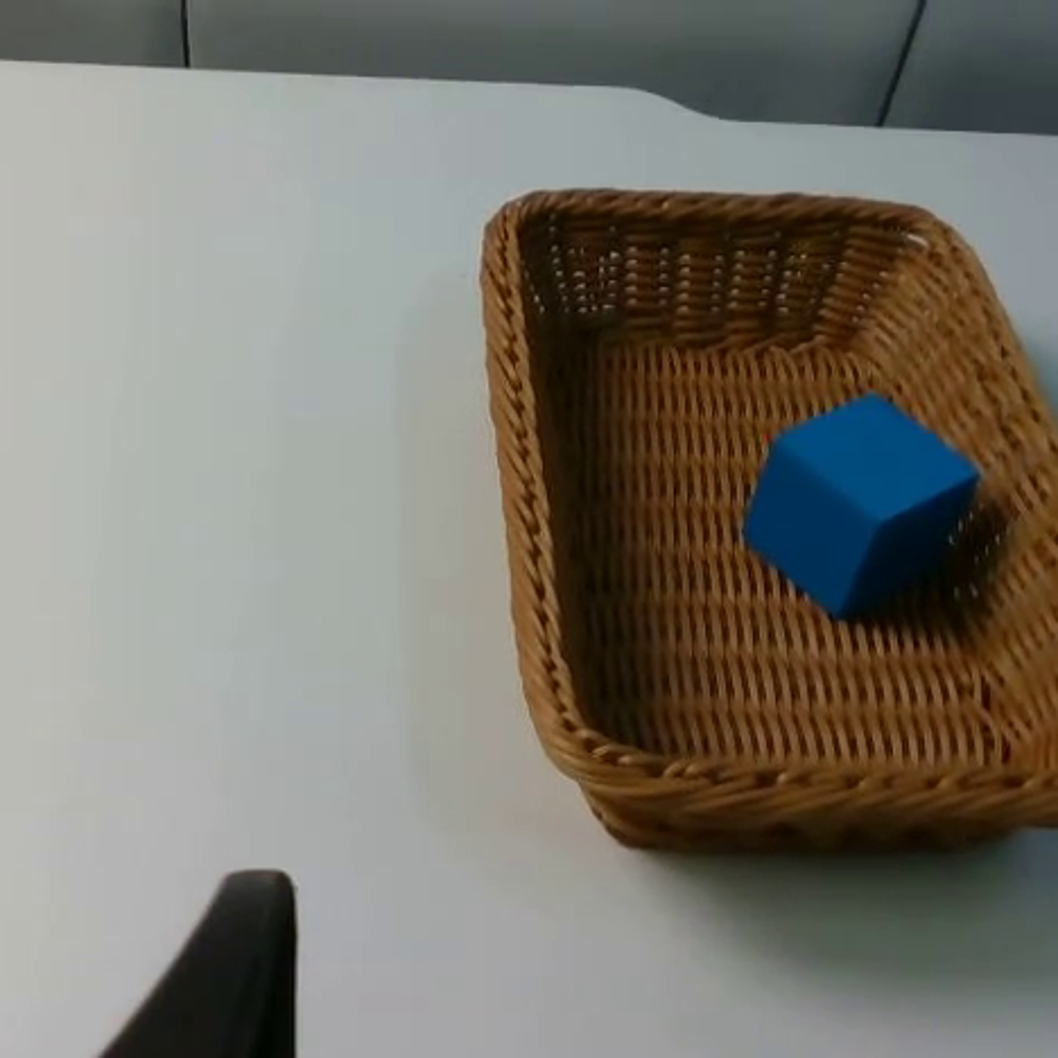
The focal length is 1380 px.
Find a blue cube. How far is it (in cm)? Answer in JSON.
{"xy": [860, 503], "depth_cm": 47.2}
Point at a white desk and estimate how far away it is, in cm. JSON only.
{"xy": [44, 500], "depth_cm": 54.6}
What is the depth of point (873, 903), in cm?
44.3
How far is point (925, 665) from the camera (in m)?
0.496
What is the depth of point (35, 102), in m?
0.738
